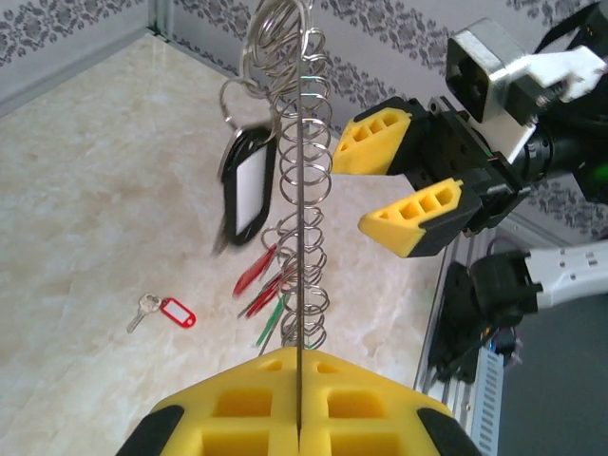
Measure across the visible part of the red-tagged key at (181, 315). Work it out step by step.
True size ≈ 4.8 cm
Edge pixels: (162, 301), (193, 324)
Size in the image = √((193 - 162)² + (324 - 301)²) = 39 px
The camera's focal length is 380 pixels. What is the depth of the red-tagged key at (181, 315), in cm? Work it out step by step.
Distance from the camera = focal length · true size / size in the image = 380 · 4.8 / 39 = 46.8 cm
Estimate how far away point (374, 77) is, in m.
0.705
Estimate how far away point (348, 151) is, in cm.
25.6
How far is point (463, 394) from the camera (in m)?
0.518
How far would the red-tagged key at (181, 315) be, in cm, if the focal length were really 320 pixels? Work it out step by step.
Distance from the camera = focal length · true size / size in the image = 320 · 4.8 / 39 = 39.4 cm
